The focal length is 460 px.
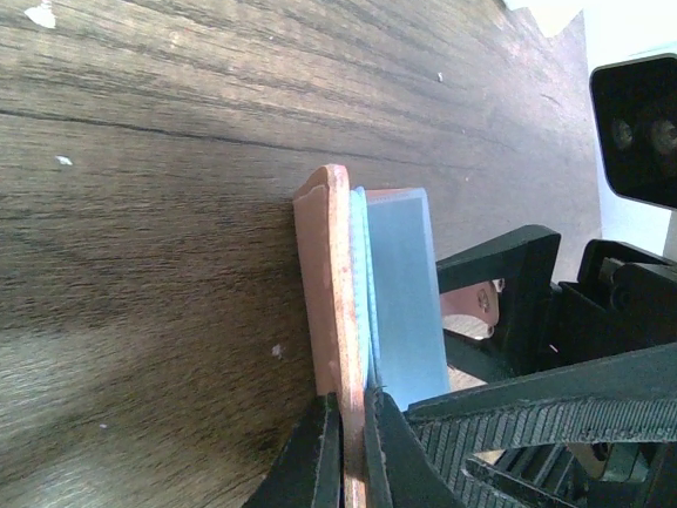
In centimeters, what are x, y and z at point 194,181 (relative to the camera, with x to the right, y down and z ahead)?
(-3.9, -2.0, 12.4)

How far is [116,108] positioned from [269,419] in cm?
9.5

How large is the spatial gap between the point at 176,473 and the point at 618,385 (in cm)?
10.3

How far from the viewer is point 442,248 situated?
235 mm

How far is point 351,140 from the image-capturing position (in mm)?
180

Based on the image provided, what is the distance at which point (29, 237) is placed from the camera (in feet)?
0.307

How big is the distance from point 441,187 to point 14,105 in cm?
18.7

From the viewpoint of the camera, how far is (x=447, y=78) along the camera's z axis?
0.825 feet

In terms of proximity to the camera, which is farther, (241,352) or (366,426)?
(241,352)

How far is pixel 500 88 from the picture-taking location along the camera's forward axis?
0.318 metres

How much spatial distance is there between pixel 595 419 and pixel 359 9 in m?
0.174

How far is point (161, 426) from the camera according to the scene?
11.3 cm

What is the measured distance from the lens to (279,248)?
14.7cm

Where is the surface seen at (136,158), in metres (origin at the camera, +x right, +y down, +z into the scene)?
(-0.049, -0.023, 0.112)

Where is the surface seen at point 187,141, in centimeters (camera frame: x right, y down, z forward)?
(-4.0, -3.0, 12.3)

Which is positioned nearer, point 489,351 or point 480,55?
point 489,351

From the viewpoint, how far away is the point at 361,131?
18.5 cm

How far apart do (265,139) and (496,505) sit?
0.381 feet

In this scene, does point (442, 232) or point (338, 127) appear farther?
point (442, 232)

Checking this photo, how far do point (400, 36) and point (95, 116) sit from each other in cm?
15.5

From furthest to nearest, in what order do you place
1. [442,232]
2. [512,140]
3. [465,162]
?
1. [512,140]
2. [465,162]
3. [442,232]

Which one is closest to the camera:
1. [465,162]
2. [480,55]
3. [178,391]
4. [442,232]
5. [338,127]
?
[178,391]

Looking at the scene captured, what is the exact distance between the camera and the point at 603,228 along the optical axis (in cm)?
60.8
